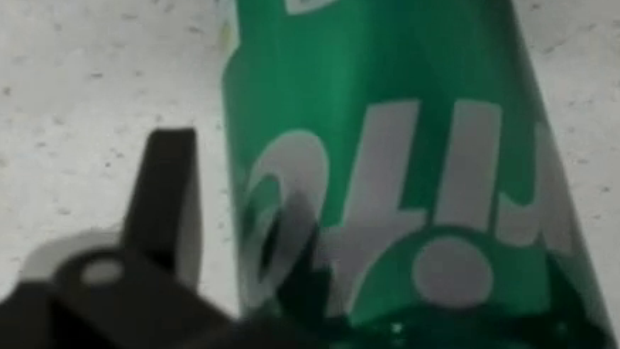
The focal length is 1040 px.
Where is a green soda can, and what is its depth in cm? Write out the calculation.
Position in the image: (386, 71)
Endpoints: (231, 191), (542, 97)
Apparent span = √((542 - 231)² + (191 - 97)²) = 325 px
Actual span ≈ 5.4 cm
Distance = focal length × actual span / apparent span = 1040 × 5.4 / 325 = 17.3 cm
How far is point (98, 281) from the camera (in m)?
0.11
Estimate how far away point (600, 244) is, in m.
0.35
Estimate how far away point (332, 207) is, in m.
0.15
